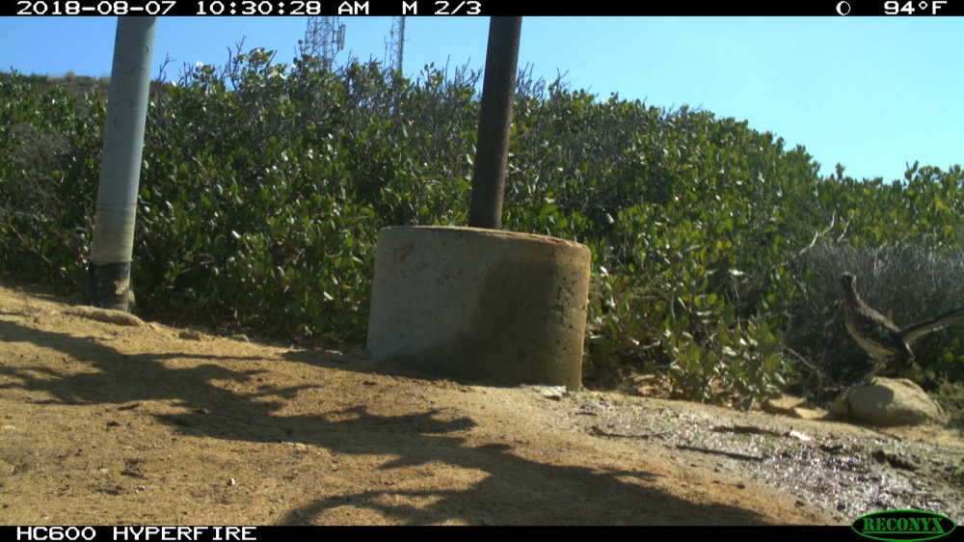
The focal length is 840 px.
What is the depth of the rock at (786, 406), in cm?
666.4
